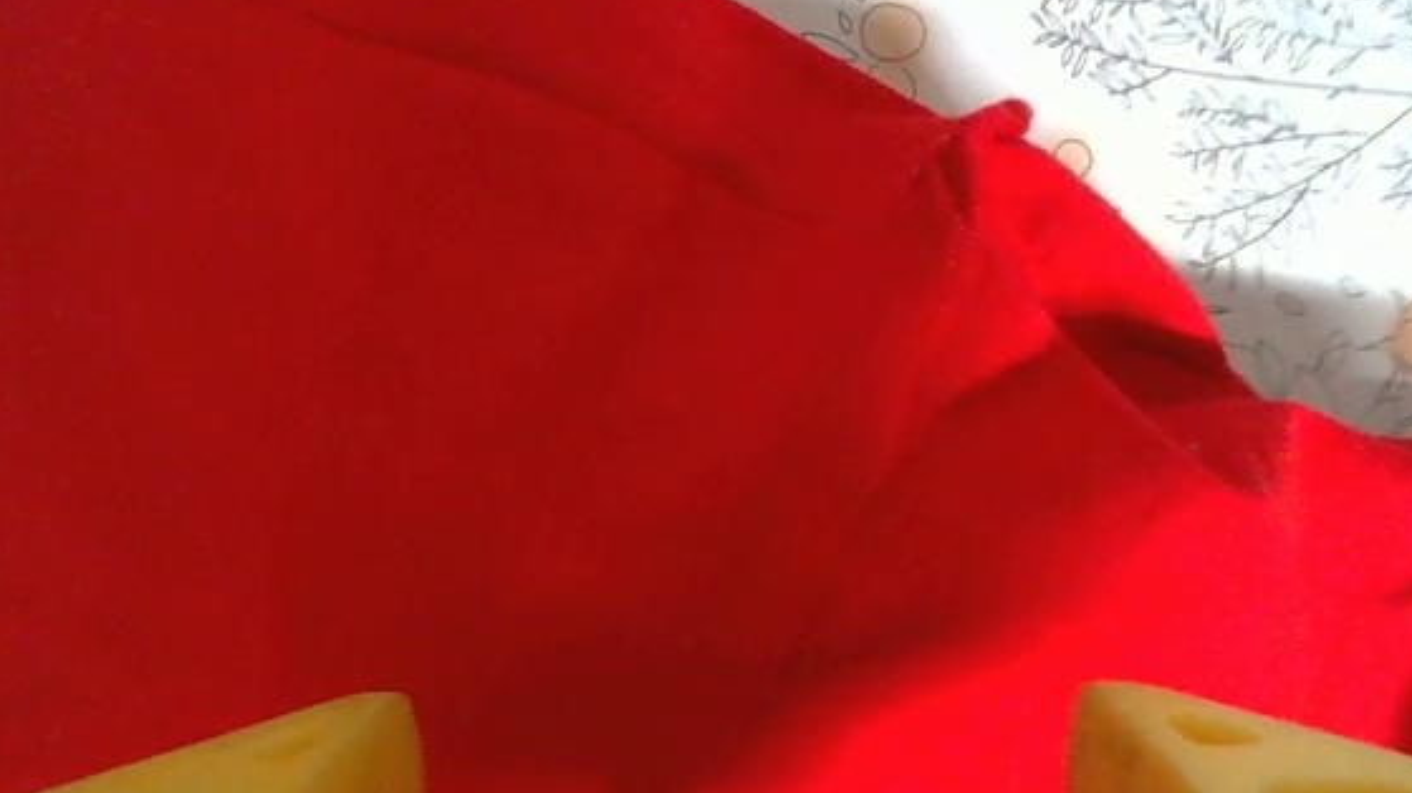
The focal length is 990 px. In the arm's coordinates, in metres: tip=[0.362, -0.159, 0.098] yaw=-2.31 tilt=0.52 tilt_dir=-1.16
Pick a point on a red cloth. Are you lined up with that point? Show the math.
Red cloth: pixel (428, 306)
Spot straight below the gripper: (662, 616)
Offset right in the image ≈ -0.033 m
Offset up in the image ≈ 0.047 m
Image right, in the arm's axes = (cos(yaw), sin(yaw)) = (cos(-2.31), sin(-2.31)) = (-0.674, -0.739)
Image up, in the arm's axes = (-sin(yaw), cos(yaw)) = (0.739, -0.674)
Move = offset right * image right + offset up * image up = -0.033 * (-0.674, -0.739) + 0.047 * (0.739, -0.674) = (0.057, -0.007) m
New position = tip + move = (0.362, -0.159) + (0.057, -0.007) = (0.419, -0.166) m
Length of the move = sqrt(0.057^2 + (-0.007)^2) = 0.057 m
Lined up (within 0.02 m)? 0.057 >= 0.02, so no
